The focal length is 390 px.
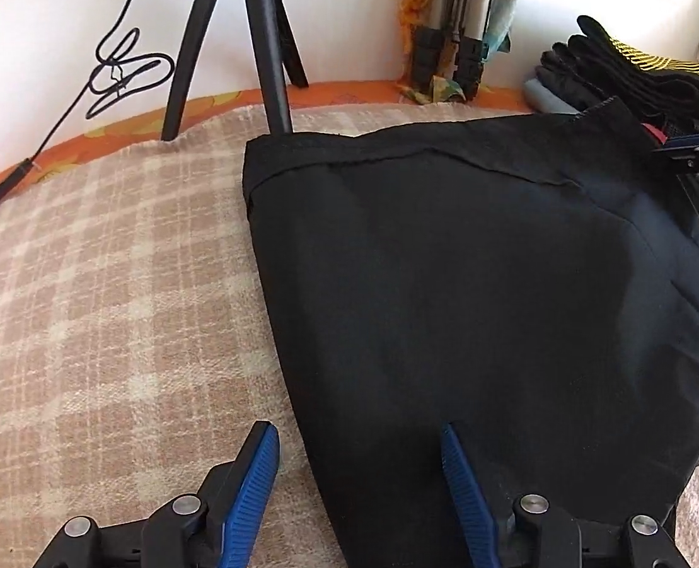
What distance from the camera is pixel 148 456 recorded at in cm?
11.4

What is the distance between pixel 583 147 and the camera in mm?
235

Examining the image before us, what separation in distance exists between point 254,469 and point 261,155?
162 mm

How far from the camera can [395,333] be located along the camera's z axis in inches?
5.49

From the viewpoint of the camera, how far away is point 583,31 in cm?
28.8

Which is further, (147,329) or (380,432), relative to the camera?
(147,329)

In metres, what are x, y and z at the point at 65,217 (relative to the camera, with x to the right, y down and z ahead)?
(-0.184, -0.049, 0.200)

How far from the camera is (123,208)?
0.202 m

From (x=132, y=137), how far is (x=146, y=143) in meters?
0.062

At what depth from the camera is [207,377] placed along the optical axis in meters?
0.136

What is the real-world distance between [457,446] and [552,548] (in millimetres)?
45

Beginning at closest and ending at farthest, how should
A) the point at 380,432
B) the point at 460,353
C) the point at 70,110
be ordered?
the point at 380,432 → the point at 460,353 → the point at 70,110

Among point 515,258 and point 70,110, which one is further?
point 70,110

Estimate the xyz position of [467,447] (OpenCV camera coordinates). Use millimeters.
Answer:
(32, 44, 95)

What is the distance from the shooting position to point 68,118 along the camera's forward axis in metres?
0.278

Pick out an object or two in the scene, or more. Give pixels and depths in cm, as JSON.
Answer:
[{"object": "checked blanket", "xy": [53, 321], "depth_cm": 14.9}, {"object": "pants", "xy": [495, 302], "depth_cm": 15.4}]

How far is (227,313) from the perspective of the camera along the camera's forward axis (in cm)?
15.6

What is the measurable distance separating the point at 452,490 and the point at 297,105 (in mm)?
316
